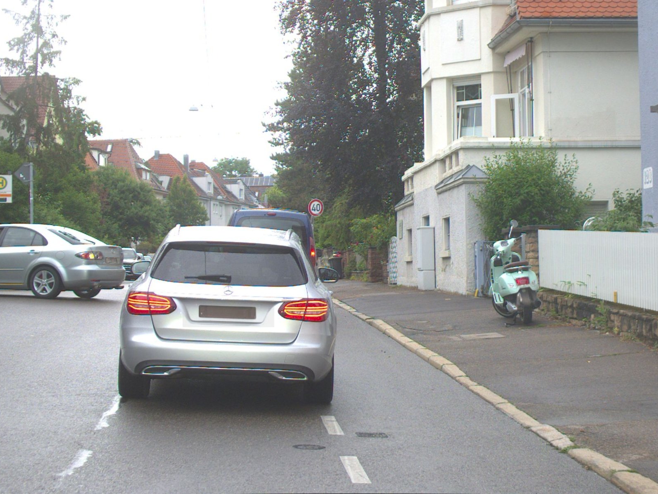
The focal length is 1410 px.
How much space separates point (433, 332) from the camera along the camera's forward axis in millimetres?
19946

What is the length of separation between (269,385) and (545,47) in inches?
791

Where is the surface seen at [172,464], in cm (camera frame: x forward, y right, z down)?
(863, -95, 132)

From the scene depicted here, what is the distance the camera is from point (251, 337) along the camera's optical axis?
35.2ft

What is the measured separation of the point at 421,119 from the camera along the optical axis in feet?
132

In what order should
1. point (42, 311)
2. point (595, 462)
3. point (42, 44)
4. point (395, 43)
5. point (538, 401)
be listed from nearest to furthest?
point (595, 462) → point (538, 401) → point (42, 311) → point (395, 43) → point (42, 44)

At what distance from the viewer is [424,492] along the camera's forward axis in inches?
312

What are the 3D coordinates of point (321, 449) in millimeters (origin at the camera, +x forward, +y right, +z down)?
(9875, -53, 1409)

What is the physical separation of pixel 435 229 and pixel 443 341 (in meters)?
13.6

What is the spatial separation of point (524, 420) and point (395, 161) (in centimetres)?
2950

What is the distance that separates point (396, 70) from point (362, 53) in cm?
331

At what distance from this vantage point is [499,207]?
2778 centimetres

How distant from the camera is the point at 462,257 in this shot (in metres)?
29.8

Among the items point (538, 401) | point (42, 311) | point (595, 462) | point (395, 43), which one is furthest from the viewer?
point (395, 43)

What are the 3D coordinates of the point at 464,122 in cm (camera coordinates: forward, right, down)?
(3230, 310, -285)

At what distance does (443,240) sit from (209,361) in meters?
21.3

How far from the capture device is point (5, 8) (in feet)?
258

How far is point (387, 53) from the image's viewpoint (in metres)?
40.0

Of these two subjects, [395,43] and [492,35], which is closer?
[492,35]

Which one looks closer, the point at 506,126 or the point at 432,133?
the point at 506,126

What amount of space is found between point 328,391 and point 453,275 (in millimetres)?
20241

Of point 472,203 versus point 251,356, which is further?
point 472,203

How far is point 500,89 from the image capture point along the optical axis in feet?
103
